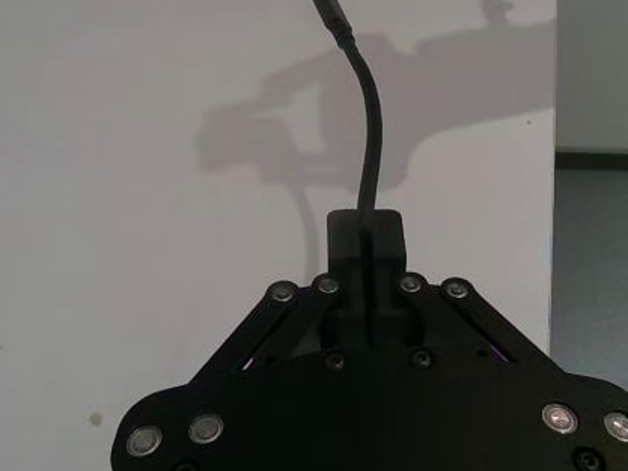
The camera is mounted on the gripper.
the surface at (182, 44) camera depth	362 mm.
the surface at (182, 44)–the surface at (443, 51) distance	159 mm.
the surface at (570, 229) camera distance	1180 mm.
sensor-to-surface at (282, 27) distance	352 mm.
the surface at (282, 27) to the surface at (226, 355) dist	262 mm.
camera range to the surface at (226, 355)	139 mm.
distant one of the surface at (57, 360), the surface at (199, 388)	The surface at (57, 360).
